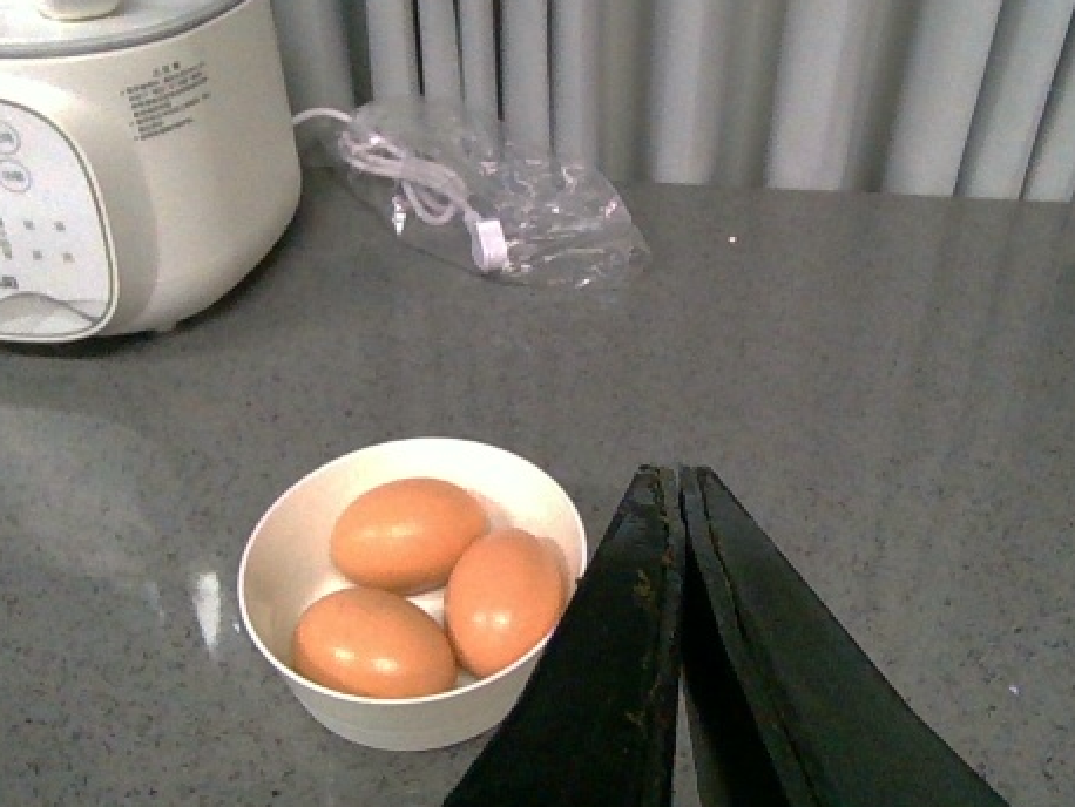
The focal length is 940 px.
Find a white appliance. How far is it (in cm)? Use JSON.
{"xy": [62, 156], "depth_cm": 42.2}
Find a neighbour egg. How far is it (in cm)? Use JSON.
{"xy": [364, 641], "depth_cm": 30.0}
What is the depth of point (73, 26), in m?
0.432
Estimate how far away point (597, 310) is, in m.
0.553
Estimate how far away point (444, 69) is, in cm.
68.7
